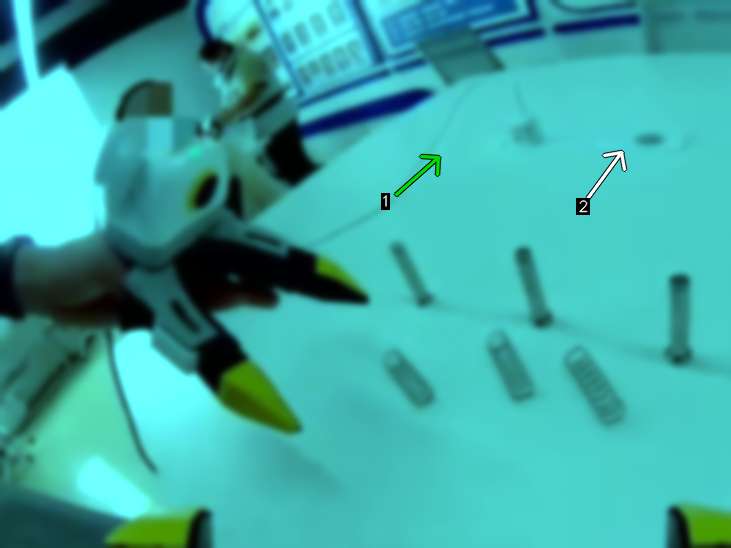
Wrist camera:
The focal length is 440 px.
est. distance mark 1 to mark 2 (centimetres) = 30.2
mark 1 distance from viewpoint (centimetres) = 66.6
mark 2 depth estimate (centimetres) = 42.3
